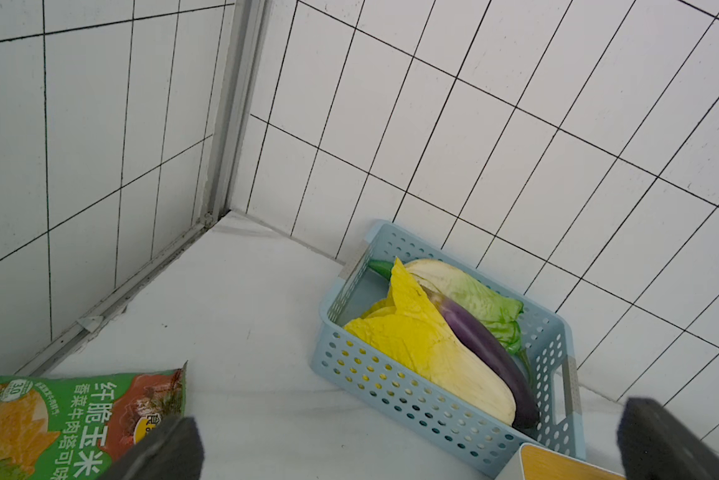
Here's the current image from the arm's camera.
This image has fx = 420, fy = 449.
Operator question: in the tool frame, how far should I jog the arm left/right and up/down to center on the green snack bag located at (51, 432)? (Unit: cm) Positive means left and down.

[24.3, 19.5]

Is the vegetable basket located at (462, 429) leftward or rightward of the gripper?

right

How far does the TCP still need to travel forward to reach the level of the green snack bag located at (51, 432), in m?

0.136

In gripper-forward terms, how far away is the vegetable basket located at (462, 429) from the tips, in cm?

21.4

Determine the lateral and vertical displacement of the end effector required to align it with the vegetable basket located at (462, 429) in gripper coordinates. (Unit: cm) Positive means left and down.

[-7.7, 30.4]

